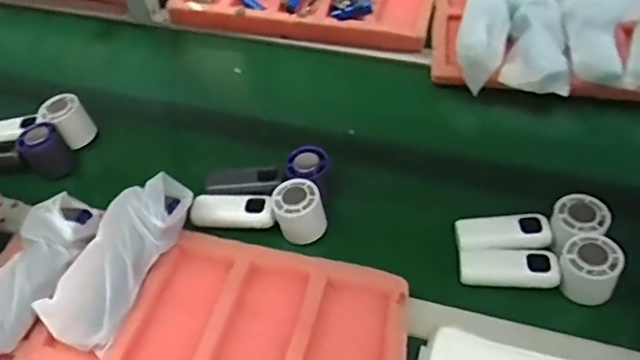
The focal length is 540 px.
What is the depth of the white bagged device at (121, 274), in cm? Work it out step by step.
Endpoints: (180, 183), (58, 340)
Real size ≈ 20.5 cm
Size in the image = sqrt((180 - 58)^2 + (340 - 183)^2) = 199 px
Depth = focal length * real size / size in the image = 540 * 20.5 / 199 = 55.6 cm
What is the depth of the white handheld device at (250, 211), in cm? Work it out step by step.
Endpoints: (192, 224), (322, 202)
Real size ≈ 15.4 cm
Size in the image = sqrt((322 - 192)^2 + (224 - 202)^2) = 132 px
Depth = focal length * real size / size in the image = 540 * 15.4 / 132 = 63.0 cm
